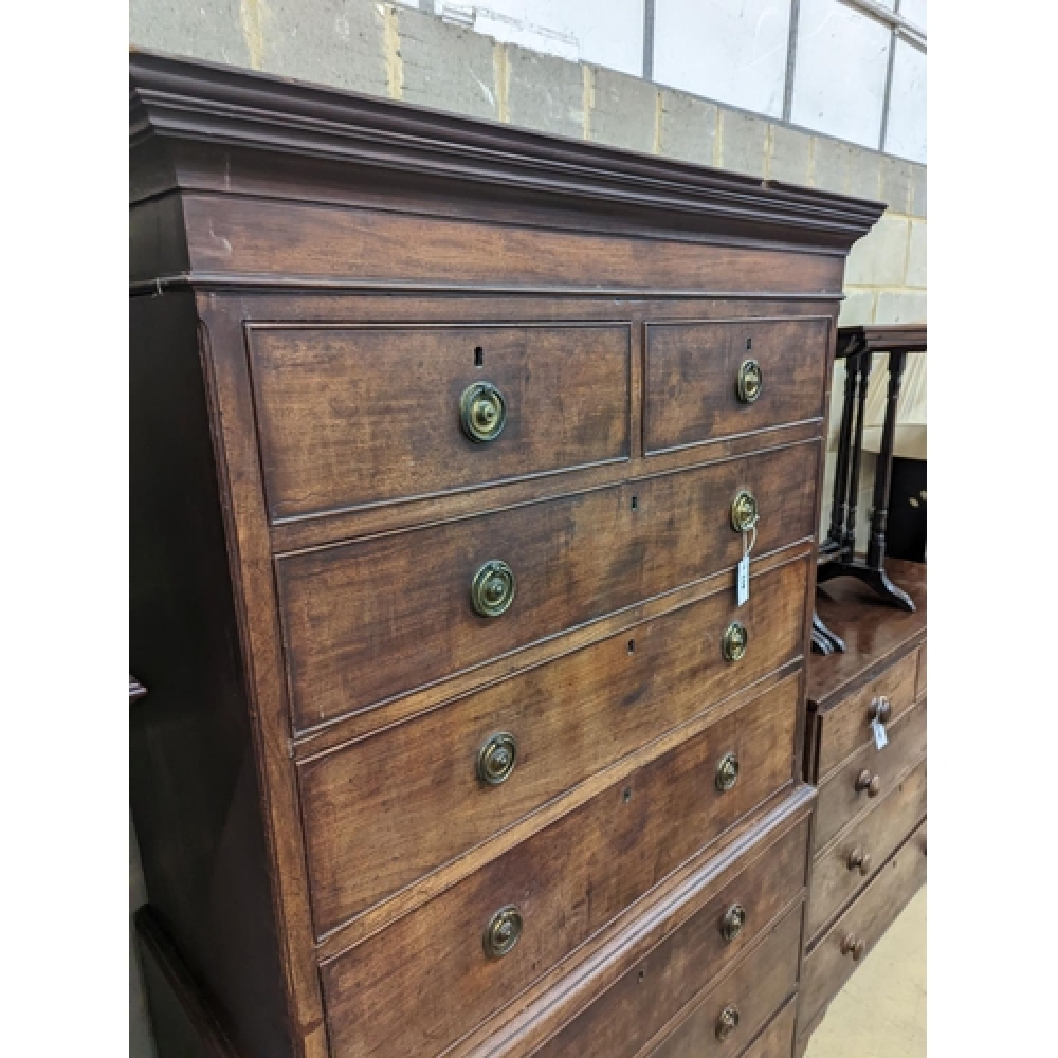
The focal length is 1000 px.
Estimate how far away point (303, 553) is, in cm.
113.2
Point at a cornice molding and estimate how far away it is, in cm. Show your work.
Pixel: (472, 153)
Opposite edges: (136, 89), (872, 223)
Apparent size = √((872 − 136)² + (223 − 89)²) = 748 px
Physical size ≈ 83.2 cm
Depth = focal length × physical size / apparent size = 1000 × 83.2 / 748 = 111.2 cm
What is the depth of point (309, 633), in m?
1.154
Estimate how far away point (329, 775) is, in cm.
120.1
